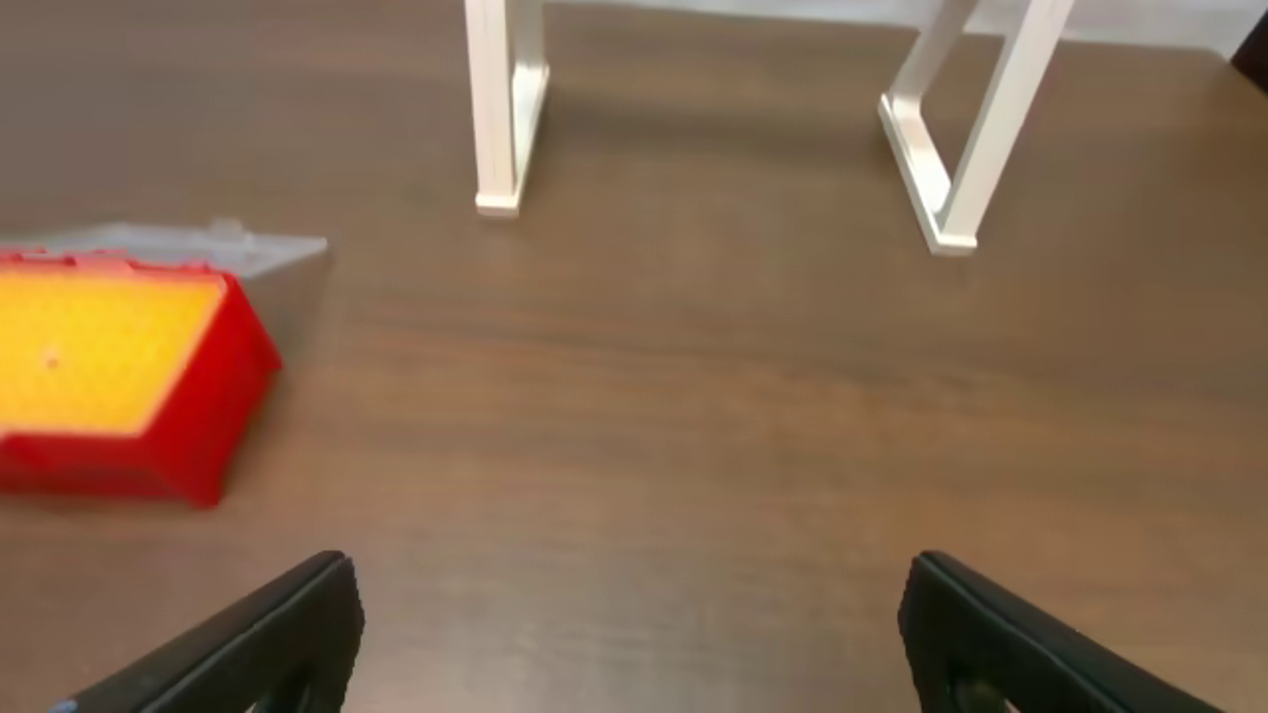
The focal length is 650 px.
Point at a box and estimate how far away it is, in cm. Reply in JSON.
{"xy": [119, 387], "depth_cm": 24.5}
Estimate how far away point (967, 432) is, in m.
0.32
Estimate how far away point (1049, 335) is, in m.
0.37
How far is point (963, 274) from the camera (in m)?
0.40
